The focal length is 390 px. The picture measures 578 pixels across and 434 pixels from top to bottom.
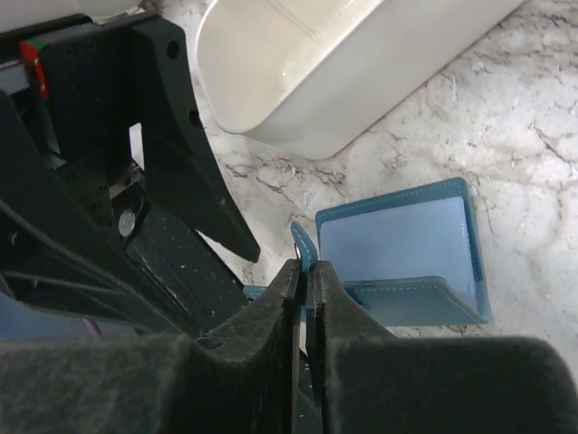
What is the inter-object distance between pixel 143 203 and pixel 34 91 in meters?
0.279

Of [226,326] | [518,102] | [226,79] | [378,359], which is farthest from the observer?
[226,79]

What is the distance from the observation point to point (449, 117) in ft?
0.739

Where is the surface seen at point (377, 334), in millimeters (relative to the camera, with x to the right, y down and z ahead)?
(18, 24, 77)

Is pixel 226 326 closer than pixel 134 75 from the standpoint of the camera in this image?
Yes

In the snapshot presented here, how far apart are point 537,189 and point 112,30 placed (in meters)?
0.208

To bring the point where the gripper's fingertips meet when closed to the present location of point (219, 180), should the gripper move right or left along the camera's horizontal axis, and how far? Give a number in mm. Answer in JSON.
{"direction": "left", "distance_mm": 42}

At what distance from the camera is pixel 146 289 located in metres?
0.166

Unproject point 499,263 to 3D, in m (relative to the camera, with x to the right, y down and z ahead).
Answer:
(0.112, 0.025, 0.197)

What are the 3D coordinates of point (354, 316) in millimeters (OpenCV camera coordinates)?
(15, 23, 89)

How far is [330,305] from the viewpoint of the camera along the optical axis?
0.096 m

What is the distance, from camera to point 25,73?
0.477 feet

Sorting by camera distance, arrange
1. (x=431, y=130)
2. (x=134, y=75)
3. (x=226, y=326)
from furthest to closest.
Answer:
(x=431, y=130), (x=134, y=75), (x=226, y=326)

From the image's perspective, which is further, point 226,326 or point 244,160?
point 244,160

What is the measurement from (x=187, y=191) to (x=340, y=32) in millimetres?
172

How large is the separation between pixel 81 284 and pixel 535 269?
211 mm

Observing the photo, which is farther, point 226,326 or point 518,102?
point 518,102

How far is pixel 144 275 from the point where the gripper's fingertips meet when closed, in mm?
70

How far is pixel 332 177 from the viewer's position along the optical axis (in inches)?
10.82

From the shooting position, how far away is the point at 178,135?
18.8 cm

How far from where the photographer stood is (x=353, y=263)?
0.240 meters

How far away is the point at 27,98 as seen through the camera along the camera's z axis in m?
0.152

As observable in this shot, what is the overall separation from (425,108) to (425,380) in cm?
23.3

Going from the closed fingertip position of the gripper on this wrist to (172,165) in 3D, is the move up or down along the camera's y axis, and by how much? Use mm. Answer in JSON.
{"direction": "up", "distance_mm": 45}

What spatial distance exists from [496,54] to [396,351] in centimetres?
23.4

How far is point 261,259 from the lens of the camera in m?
0.309

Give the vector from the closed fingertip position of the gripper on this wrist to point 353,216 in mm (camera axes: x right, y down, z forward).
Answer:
(34, -20, 99)
